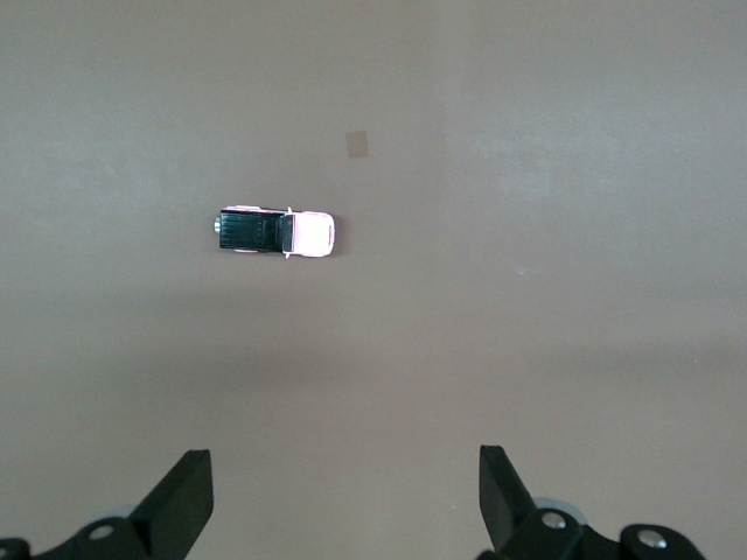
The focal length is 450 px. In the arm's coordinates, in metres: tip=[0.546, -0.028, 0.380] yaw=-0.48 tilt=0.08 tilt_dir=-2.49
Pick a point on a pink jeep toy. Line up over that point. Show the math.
Pink jeep toy: at (276, 233)
Going straight down, the gripper lands at: (379, 285)
Offset right in the image ≈ -0.112 m
Offset up in the image ≈ 0.066 m
Image right, in the arm's axes = (cos(yaw), sin(yaw)) = (cos(-0.48), sin(-0.48)) = (0.887, -0.462)
Image up, in the arm's axes = (-sin(yaw), cos(yaw)) = (0.462, 0.887)
Move = offset right × image right + offset up × image up = -0.112 × (0.887, -0.462) + 0.066 × (0.462, 0.887) = (-0.069, 0.110) m
New position = tip + move = (0.546, -0.028) + (-0.069, 0.110) = (0.477, 0.082) m
Distance to move = √((-0.069)² + 0.110²) = 0.130 m
Lined up already (within 0.02 m)? 0.130 ≥ 0.02, so no
